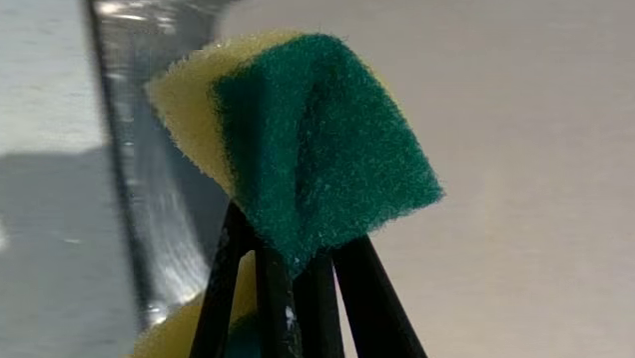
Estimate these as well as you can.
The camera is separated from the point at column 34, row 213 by 389 mm.
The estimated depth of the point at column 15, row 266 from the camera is 378 mm.
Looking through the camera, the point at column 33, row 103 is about 403 mm away.
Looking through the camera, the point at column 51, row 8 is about 421 mm away.
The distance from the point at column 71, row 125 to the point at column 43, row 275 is 99 mm.
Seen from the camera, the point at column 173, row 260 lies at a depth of 422 mm.
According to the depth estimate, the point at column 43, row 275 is 382 mm from the camera.
